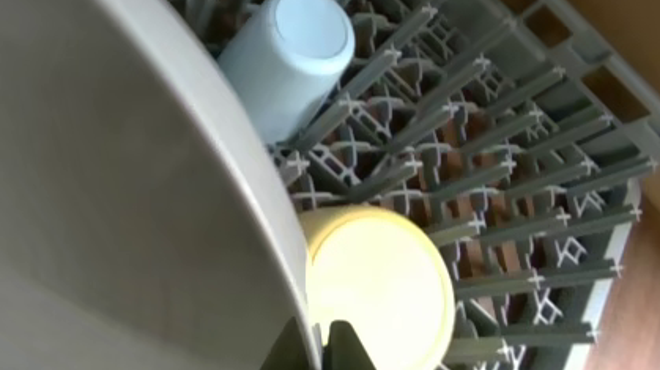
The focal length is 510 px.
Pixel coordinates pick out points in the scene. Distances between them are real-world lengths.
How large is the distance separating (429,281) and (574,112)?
27.8 centimetres

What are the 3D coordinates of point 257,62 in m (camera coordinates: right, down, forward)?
(-0.042, -0.071, 0.289)

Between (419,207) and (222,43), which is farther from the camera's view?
(419,207)

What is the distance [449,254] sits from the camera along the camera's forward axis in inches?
15.59

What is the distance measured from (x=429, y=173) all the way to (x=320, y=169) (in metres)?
0.098

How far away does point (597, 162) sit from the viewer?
499 mm

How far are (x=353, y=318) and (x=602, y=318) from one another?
12.61 inches

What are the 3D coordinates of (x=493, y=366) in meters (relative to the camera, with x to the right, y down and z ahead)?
(0.121, 0.134, 0.387)

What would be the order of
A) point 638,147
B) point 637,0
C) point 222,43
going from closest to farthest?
point 222,43, point 637,0, point 638,147

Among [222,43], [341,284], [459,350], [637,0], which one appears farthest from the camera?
[637,0]

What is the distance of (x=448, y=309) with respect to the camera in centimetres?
28.6

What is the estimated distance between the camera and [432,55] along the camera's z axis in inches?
17.63

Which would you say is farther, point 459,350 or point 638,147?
point 638,147

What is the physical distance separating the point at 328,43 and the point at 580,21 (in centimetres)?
24.6

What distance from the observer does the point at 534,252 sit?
17.64 inches

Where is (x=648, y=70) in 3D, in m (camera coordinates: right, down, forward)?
(0.270, -0.098, 0.433)

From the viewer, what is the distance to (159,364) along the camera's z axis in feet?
0.427

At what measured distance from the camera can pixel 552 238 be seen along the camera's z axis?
1.472 feet

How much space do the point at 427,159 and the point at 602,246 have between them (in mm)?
181

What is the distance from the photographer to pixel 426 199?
16.20 inches

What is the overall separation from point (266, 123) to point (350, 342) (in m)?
0.255

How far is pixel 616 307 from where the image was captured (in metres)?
0.485
